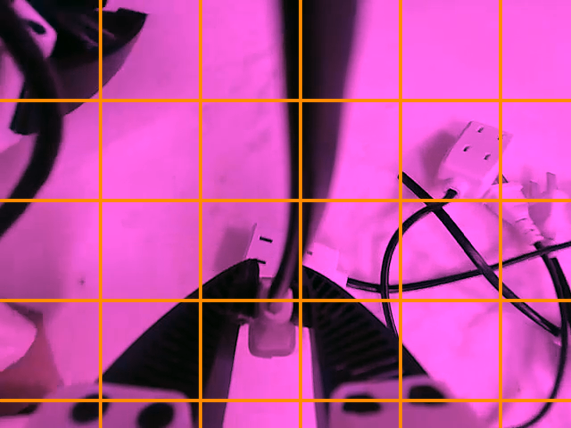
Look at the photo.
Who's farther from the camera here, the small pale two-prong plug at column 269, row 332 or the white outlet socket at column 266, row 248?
the white outlet socket
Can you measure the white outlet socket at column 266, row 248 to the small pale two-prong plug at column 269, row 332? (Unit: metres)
0.11 meters
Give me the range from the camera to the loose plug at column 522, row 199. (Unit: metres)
0.25 meters
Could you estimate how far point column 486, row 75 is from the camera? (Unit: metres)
0.28 meters
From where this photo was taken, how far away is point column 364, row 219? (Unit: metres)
0.24 meters
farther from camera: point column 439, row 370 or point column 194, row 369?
point column 439, row 370
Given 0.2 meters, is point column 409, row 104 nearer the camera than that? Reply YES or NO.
NO
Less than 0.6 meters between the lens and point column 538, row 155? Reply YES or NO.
YES
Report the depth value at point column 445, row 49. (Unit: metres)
0.29 meters
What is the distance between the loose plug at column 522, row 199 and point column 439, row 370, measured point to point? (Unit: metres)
0.12 meters
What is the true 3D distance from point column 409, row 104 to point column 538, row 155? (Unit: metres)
0.09 meters
